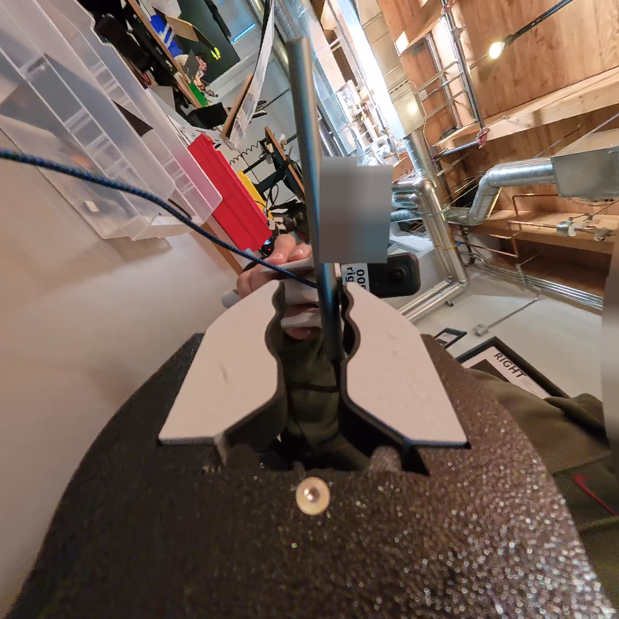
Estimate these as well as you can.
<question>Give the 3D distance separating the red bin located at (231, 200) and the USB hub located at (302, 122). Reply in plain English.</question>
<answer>Straight-line distance, the red bin located at (231, 200) to the USB hub located at (302, 122): 0.67 m.</answer>
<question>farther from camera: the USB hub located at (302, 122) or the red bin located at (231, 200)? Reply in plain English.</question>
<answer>Of the USB hub located at (302, 122) and the red bin located at (231, 200), the one sitting further away is the red bin.</answer>
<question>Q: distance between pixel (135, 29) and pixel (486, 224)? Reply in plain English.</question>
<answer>The distance separating pixel (135, 29) and pixel (486, 224) is roughly 4.21 m.</answer>
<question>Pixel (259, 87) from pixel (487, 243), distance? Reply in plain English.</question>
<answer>The 3D distance between pixel (259, 87) and pixel (487, 243) comes to 3.94 m.</answer>
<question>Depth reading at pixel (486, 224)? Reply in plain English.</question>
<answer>The camera is separated from pixel (486, 224) by 3.50 m.</answer>
